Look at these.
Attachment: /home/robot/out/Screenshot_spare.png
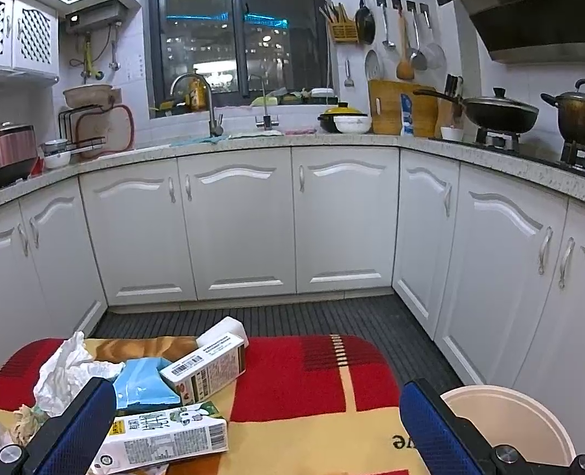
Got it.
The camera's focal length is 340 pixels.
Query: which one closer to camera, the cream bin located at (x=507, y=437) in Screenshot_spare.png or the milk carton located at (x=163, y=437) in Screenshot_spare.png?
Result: The milk carton, by the look of it.
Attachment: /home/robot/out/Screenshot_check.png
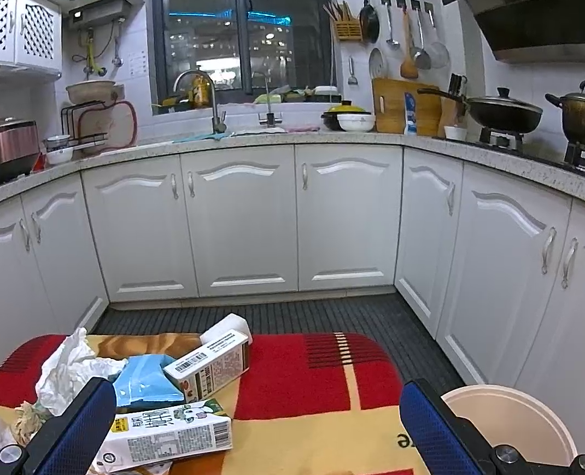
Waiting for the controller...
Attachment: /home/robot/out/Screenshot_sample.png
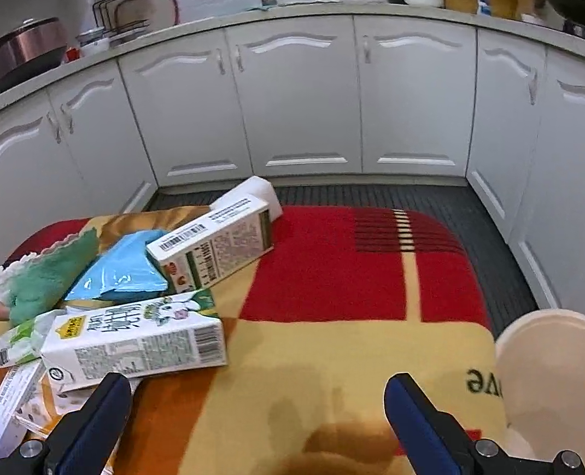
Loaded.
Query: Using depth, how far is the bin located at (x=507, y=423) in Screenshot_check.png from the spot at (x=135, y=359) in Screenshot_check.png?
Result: roughly 559 mm
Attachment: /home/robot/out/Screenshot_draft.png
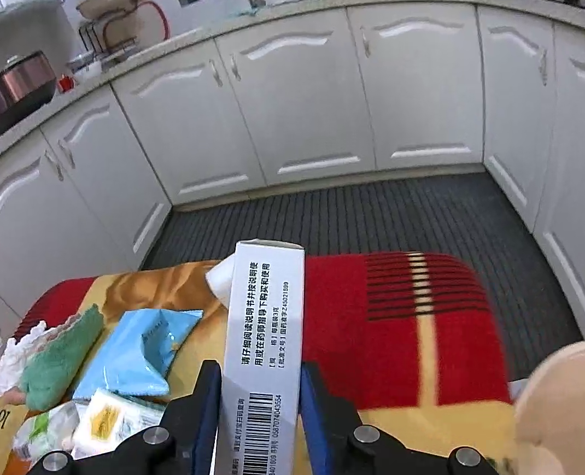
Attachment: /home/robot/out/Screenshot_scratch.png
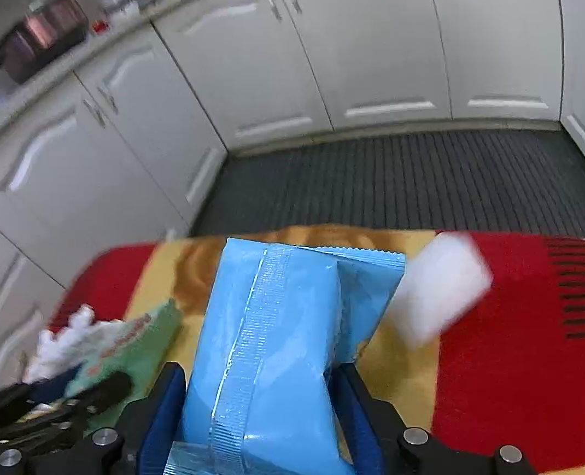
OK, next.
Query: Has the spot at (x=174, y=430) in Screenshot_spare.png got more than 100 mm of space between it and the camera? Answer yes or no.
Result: Yes.
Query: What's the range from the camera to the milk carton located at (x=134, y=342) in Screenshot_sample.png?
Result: It's about 175 mm away.
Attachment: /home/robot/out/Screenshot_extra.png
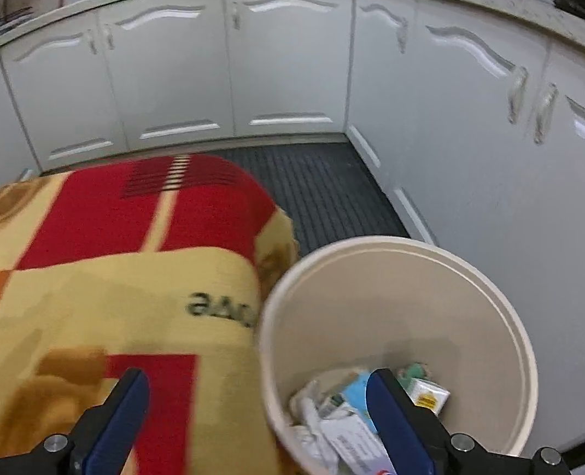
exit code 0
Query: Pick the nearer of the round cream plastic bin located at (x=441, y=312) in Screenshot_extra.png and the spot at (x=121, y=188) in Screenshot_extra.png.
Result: The spot at (x=121, y=188) in Screenshot_extra.png sits closer.
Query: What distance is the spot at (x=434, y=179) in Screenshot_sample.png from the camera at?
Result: The depth is 1358 mm.
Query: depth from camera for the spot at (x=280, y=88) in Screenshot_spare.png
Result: Roughly 1854 mm from the viewpoint.
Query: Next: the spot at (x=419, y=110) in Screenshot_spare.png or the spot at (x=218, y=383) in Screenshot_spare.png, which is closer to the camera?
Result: Should be the spot at (x=218, y=383) in Screenshot_spare.png.
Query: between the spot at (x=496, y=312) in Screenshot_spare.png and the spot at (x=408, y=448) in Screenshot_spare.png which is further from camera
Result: The spot at (x=496, y=312) in Screenshot_spare.png is the farther one.
